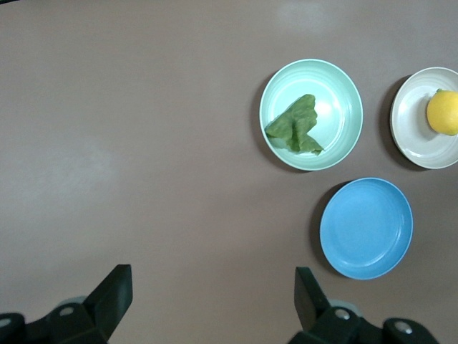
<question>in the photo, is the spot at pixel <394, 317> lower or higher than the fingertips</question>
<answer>lower</answer>
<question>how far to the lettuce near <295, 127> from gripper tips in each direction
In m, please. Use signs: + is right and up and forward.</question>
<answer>[0.126, 0.117, 0.345]</answer>
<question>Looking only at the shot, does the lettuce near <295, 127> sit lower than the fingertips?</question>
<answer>no</answer>
